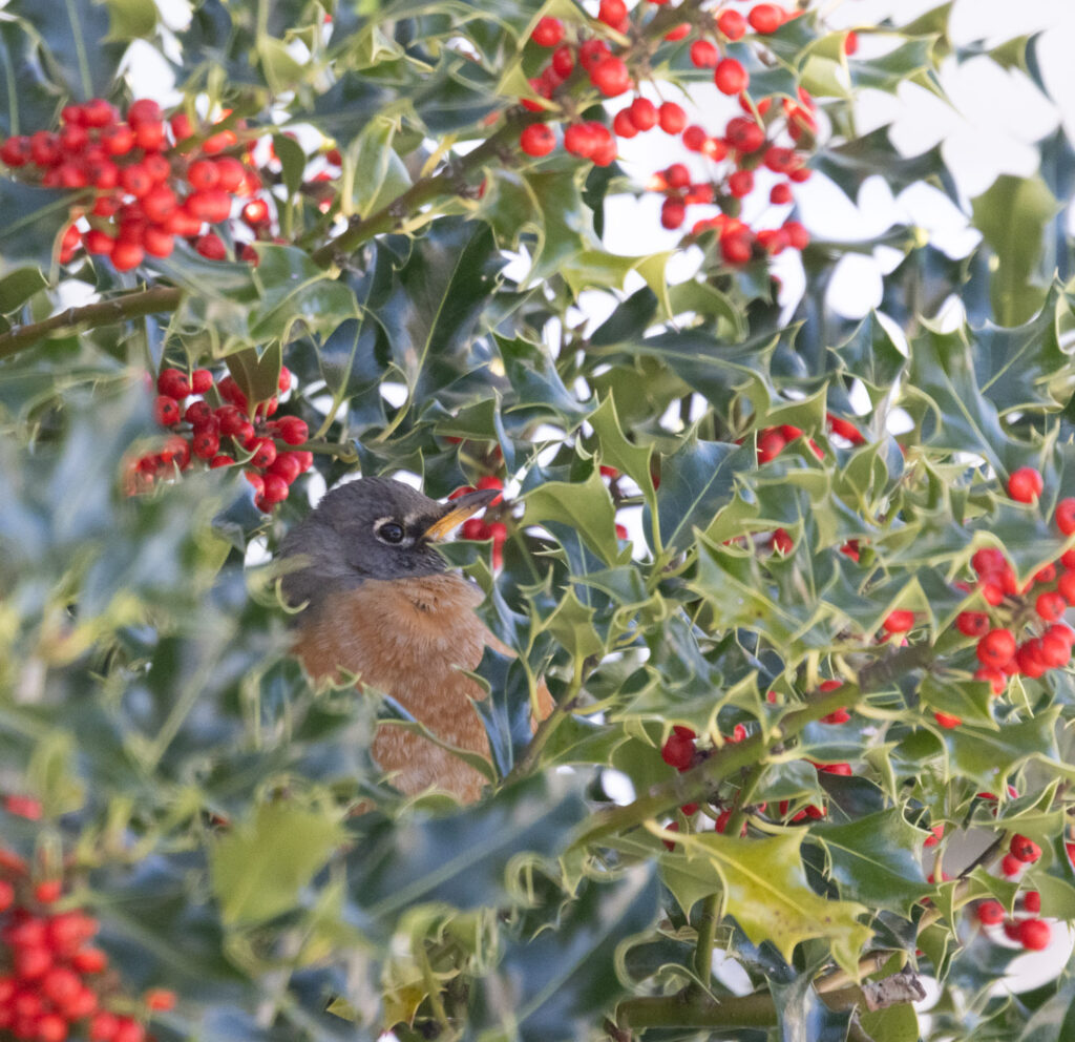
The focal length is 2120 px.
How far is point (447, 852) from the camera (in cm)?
39.4
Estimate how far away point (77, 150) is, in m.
0.450
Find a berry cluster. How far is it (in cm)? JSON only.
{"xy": [225, 434], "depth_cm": 55.3}
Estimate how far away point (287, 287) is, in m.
0.466
